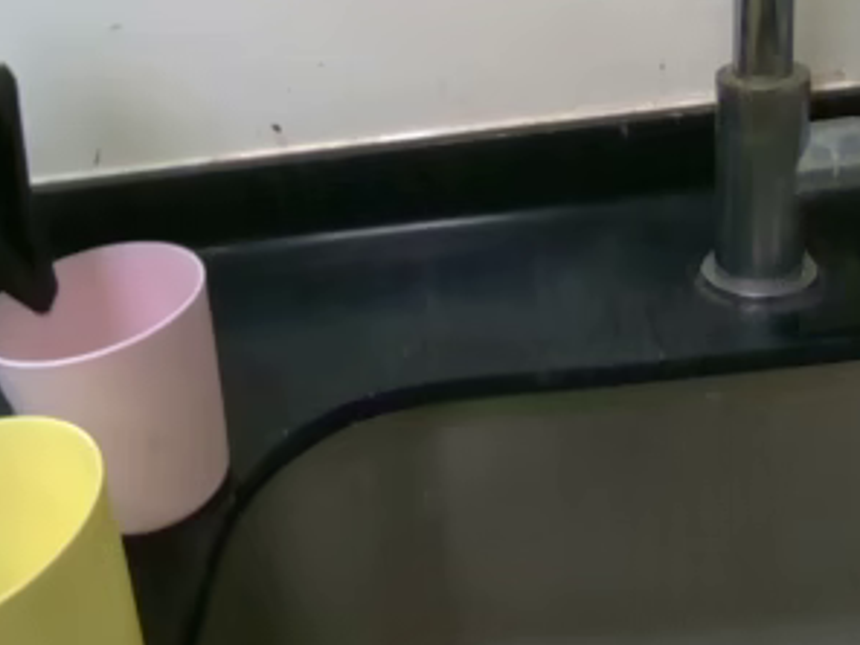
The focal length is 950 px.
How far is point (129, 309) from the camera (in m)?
0.352
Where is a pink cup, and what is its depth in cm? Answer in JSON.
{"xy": [100, 364], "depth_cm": 29.3}
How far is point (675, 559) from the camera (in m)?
0.308
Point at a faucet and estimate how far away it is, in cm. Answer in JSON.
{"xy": [785, 158], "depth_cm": 38.8}
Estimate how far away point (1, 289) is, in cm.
30.0
